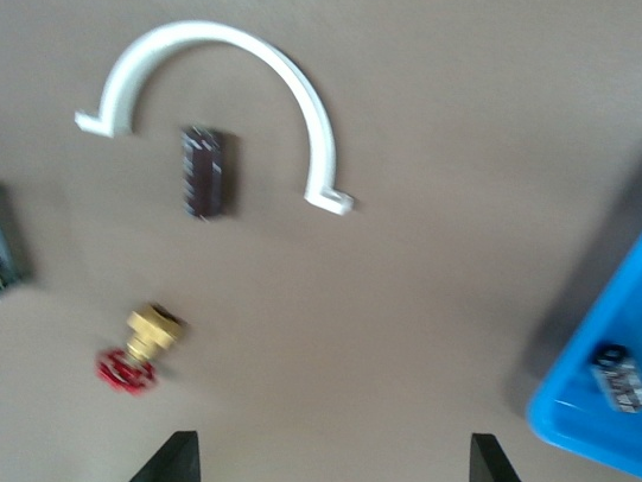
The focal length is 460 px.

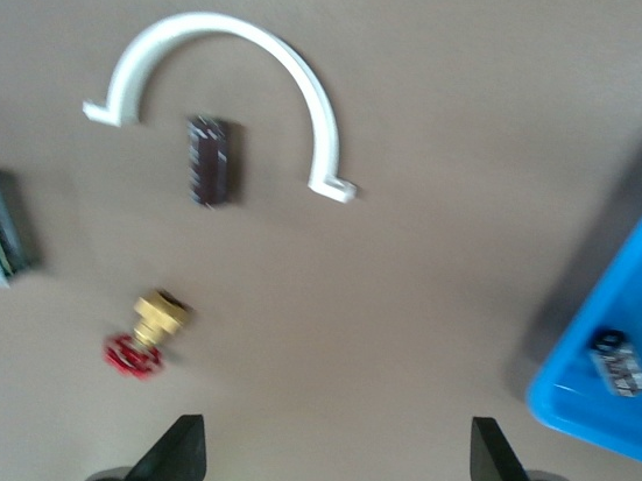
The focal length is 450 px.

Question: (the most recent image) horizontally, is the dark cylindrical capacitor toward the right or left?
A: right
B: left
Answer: B: left

